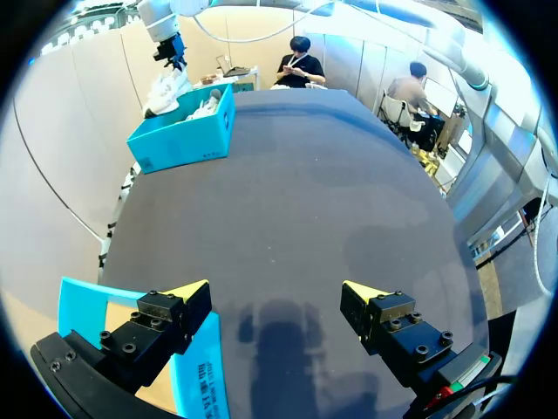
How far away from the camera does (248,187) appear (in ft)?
1.40

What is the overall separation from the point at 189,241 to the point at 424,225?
0.54 meters

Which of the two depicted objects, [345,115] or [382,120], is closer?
[345,115]

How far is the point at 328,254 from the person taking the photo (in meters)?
0.33

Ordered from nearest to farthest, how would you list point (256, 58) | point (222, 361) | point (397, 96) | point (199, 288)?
point (199, 288) < point (222, 361) < point (397, 96) < point (256, 58)

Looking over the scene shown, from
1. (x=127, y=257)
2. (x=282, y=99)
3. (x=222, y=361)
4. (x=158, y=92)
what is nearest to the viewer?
(x=222, y=361)

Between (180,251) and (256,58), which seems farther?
(256,58)

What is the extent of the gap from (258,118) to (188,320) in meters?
0.71

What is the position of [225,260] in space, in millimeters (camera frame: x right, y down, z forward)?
(-95, 85, 323)

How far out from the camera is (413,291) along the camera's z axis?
265mm

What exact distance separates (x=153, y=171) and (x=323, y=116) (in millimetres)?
653

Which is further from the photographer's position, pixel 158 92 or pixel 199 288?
pixel 158 92

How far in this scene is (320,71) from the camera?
1.46 meters

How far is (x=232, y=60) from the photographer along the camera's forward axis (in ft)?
5.53

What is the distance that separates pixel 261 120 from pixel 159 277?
0.61 metres

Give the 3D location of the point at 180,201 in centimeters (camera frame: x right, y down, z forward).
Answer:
(-24.0, -3.2, 41.2)

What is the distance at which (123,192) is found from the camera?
1492 mm

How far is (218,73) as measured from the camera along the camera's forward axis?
1484 mm

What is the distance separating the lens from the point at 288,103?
29.03 inches

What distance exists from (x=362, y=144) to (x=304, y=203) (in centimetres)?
33.4

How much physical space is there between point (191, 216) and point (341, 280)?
0.34 m

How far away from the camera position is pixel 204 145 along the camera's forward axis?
455 mm

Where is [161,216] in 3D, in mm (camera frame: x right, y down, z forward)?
(-279, 7, 385)
